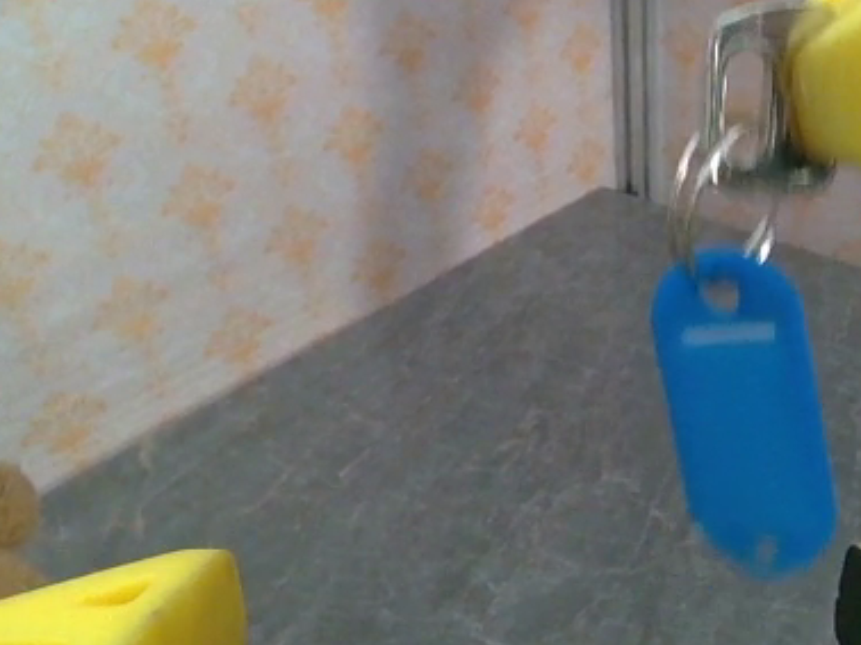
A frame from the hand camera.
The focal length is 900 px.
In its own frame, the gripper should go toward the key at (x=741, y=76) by 1.1 inches to the right and 1.7 inches up.
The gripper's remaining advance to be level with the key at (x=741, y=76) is 1.8 inches.
